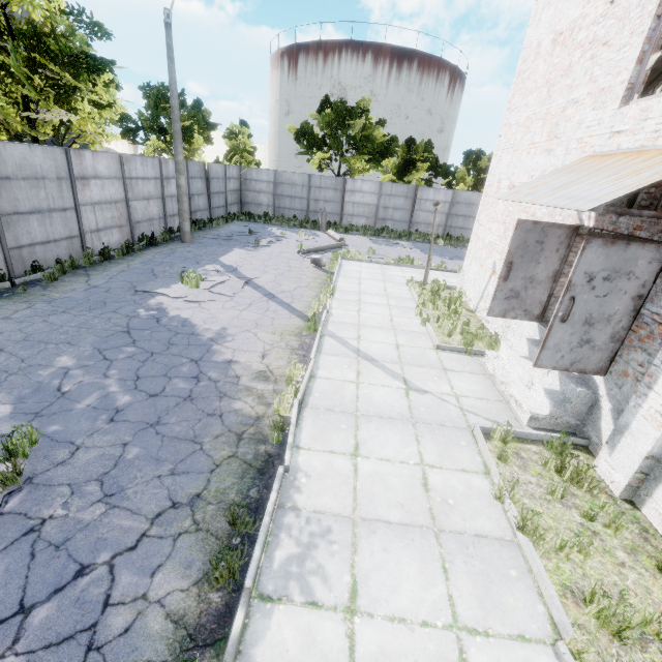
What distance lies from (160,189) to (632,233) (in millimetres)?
18408

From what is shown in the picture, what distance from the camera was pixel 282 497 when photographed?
4.26 meters

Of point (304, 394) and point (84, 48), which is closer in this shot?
point (304, 394)

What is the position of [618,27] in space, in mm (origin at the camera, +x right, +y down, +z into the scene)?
(5447, -5761, 6281)

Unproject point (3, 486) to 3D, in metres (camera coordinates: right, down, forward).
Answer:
(-3.85, 1.83, 3.89)

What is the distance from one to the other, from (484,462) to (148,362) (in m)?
6.44

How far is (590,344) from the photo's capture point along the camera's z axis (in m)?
5.35

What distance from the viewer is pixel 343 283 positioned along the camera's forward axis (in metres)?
13.0

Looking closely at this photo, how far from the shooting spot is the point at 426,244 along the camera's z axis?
2373 centimetres

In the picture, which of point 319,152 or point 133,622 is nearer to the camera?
point 133,622

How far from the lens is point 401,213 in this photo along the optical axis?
27.6m

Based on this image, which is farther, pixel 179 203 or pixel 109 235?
pixel 179 203

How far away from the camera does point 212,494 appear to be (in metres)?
4.18

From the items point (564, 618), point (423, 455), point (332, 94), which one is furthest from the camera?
point (332, 94)

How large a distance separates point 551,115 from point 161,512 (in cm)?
1139

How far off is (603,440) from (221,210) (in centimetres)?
2527

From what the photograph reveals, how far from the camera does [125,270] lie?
1181 cm

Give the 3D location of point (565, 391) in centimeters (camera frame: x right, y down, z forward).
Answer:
(426, 110, 602)

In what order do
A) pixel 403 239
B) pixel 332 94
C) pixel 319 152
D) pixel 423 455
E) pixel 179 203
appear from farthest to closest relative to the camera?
pixel 332 94, pixel 319 152, pixel 403 239, pixel 179 203, pixel 423 455

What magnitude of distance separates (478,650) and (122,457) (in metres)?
4.64

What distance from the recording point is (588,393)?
5695mm

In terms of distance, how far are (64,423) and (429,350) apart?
7.49 metres

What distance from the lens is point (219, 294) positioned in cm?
1060
